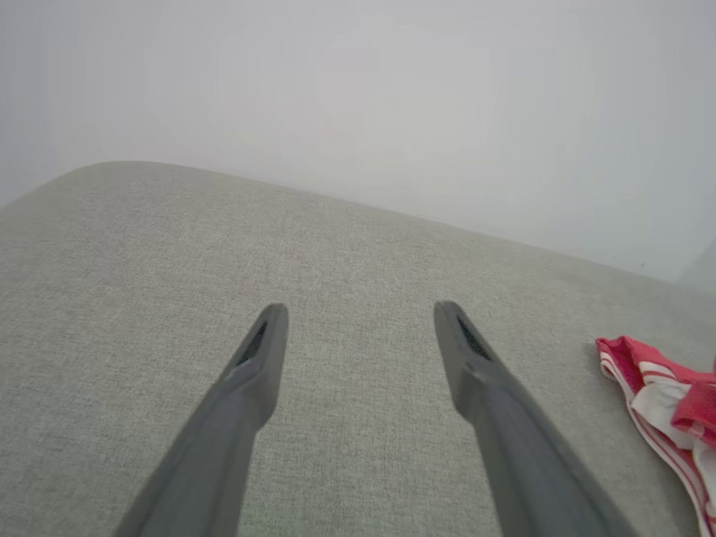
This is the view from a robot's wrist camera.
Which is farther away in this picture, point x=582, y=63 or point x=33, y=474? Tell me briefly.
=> Point x=582, y=63 is more distant.
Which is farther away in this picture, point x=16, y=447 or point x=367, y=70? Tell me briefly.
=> Point x=367, y=70 is more distant.
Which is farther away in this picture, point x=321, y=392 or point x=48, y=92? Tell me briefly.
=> Point x=48, y=92 is more distant.
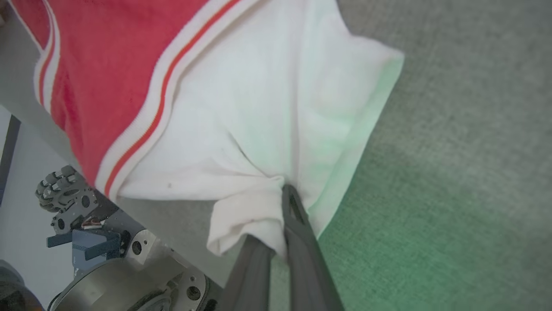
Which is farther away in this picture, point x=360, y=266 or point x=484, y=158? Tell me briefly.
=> Point x=360, y=266 is more distant.
